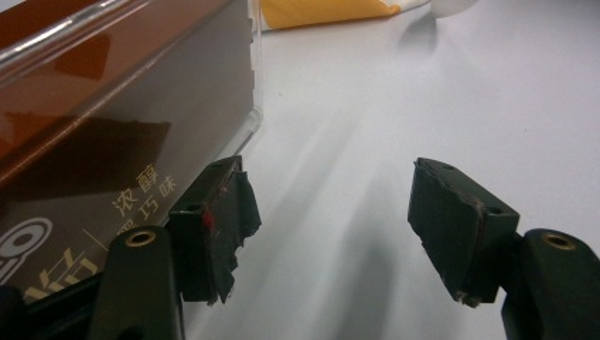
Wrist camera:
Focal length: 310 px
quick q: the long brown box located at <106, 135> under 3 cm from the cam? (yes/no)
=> no
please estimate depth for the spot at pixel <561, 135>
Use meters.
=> about 0.157 m
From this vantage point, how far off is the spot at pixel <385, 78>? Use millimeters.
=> about 175 mm
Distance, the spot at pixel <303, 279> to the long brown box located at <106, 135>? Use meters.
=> about 0.075 m
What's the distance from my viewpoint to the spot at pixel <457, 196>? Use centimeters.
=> about 7.2 cm
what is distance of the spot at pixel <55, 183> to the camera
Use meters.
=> about 0.064 m
